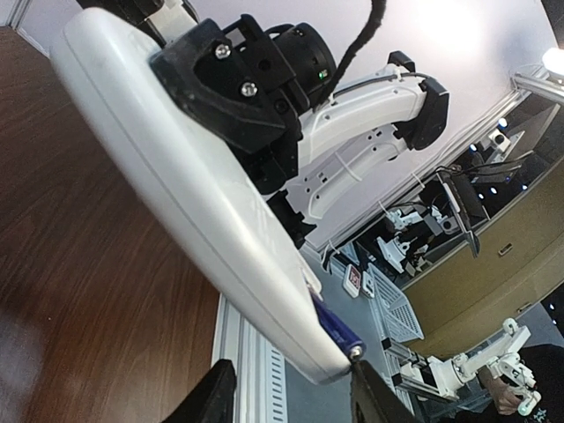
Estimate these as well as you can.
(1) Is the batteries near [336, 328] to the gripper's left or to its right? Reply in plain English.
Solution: From the hand's current position, the batteries near [336, 328] is to the right.
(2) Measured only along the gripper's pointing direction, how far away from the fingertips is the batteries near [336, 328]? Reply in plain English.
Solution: The approach depth from the fingertips to the batteries near [336, 328] is about 1.0 centimetres.
